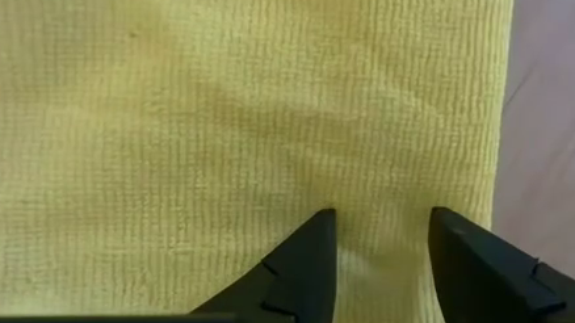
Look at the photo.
<question>Tell me the distance from the viewpoint to the point at (332, 293). I need it in metres. Format: JSON</question>
<answer>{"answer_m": 0.094}</answer>
<question>Report the depth value at the point at (160, 4). I need it in metres. Format: JSON</question>
<answer>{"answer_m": 0.106}</answer>
<question>What depth would a depth sensor at the camera report for the point at (255, 251) (metres)? Format: JSON</question>
<answer>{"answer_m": 0.111}</answer>
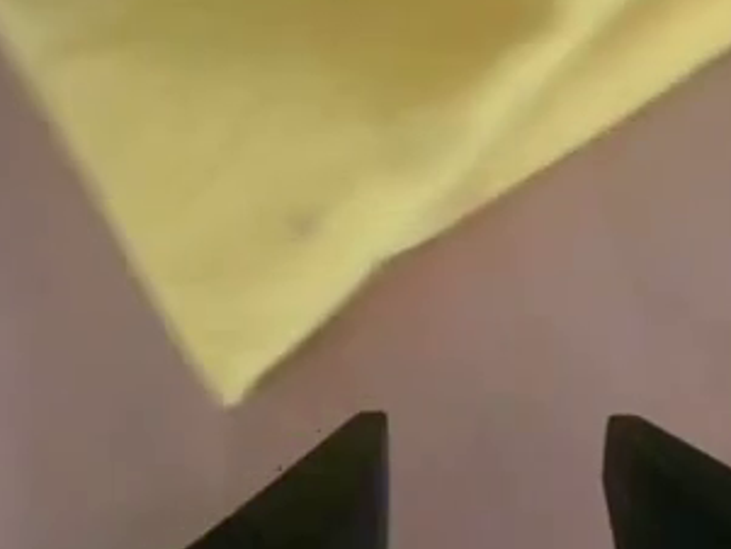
<question>Tell me the distance from the viewpoint to the point at (421, 467). I need it in metres. Format: JSON</question>
<answer>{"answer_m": 0.165}</answer>
<question>Report the depth value at the point at (142, 508). I need it in metres. Format: JSON</question>
<answer>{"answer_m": 0.173}</answer>
<question>What depth would a depth sensor at the camera report for the point at (304, 346) (metres)? Format: JSON</question>
<answer>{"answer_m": 0.174}</answer>
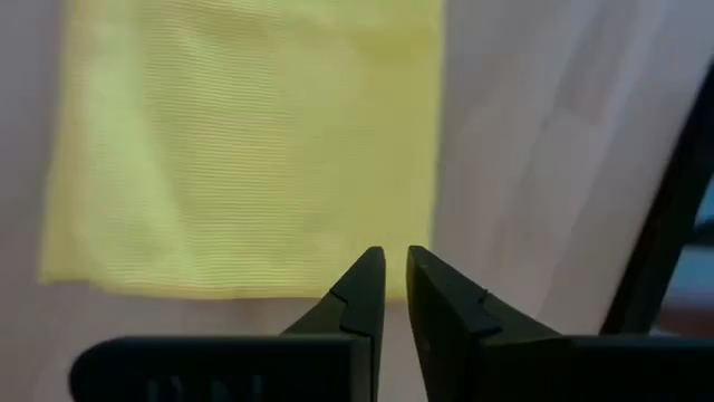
<question>Tell me the distance from the viewpoint to the point at (615, 128). I need it in metres. Format: JSON</question>
<answer>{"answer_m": 0.227}</answer>
<question>Report the depth value at the point at (218, 179). I need it in metres. Format: JSON</question>
<answer>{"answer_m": 0.189}</answer>
<question>What depth would a depth sensor at the camera report for the point at (48, 155) (metres)? Format: JSON</question>
<answer>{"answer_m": 0.179}</answer>
